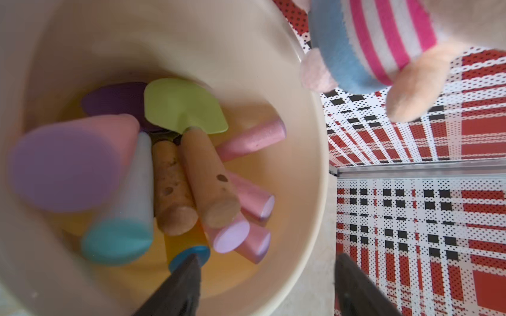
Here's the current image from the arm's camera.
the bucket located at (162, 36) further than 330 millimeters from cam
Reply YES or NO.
NO
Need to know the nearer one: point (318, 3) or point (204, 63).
Point (318, 3)
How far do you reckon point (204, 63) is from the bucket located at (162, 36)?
41 millimeters
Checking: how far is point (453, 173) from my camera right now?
481 millimeters
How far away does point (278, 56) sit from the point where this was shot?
174 millimeters
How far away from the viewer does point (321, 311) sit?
511 millimeters
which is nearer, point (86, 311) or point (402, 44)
Point (86, 311)
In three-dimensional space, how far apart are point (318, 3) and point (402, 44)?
56 millimeters
